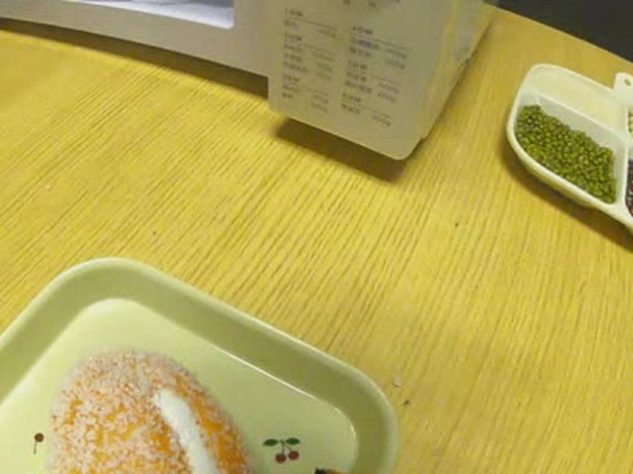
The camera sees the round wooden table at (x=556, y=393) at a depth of 188 mm.
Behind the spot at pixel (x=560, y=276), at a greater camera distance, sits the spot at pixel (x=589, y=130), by 61 mm.
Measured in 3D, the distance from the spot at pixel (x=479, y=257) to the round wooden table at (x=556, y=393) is 77 mm.
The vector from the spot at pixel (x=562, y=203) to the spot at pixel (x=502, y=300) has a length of 87 mm.
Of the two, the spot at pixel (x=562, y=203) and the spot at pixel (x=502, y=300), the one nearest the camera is the spot at pixel (x=502, y=300).
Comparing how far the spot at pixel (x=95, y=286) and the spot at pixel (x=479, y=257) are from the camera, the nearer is the spot at pixel (x=95, y=286).
